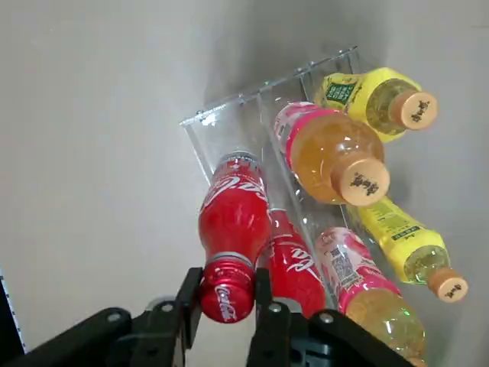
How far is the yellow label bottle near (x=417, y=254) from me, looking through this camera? 31.8 cm.
